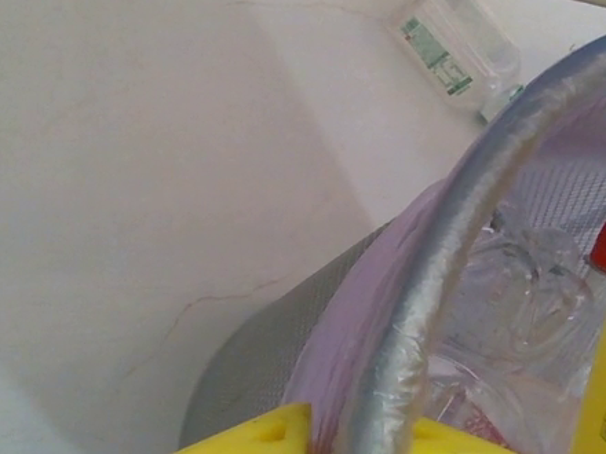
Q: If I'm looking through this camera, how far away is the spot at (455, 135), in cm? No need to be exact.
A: It's 46 cm away.
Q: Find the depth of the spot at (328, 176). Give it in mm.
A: The depth is 398 mm.
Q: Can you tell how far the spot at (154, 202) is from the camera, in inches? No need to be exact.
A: Somewhere near 14 in.
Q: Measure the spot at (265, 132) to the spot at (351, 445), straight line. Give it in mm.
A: Roughly 334 mm in a straight line.
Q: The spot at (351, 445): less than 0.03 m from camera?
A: No
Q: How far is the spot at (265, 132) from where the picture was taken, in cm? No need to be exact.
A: That's 39 cm.
